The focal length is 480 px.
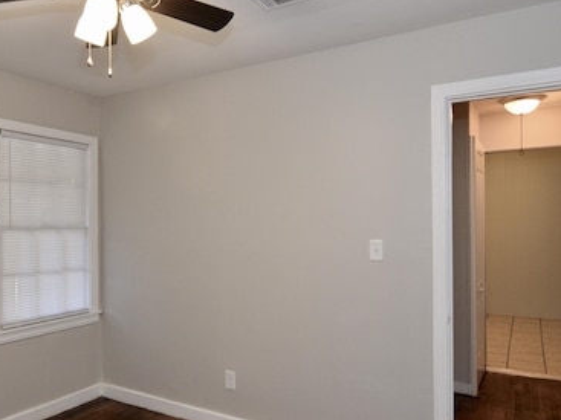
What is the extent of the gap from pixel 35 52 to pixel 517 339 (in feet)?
20.0

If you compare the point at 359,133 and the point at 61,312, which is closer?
the point at 359,133

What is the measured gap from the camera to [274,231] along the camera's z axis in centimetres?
323

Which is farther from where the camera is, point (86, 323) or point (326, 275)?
point (86, 323)

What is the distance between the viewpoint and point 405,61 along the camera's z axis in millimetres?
2879

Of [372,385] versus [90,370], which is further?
[90,370]

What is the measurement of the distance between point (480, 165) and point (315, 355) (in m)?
2.84

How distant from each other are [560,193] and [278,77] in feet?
19.1

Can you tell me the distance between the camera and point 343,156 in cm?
302

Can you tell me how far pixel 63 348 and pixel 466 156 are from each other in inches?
146

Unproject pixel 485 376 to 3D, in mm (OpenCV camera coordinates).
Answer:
(1903, 1578, 4778)

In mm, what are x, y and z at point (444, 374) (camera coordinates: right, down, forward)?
(878, 904, 2739)

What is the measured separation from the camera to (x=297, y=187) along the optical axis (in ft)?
10.4

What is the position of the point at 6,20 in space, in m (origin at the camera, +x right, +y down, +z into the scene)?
(-1.45, -1.00, 2.43)

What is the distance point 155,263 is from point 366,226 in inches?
67.3

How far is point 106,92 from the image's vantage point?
12.7 ft

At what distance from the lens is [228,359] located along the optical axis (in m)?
3.39

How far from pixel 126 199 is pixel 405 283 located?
7.48ft

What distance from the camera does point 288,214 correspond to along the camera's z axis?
10.4 ft

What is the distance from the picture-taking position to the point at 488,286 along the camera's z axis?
7815mm

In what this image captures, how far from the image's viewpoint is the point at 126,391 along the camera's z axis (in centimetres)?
382
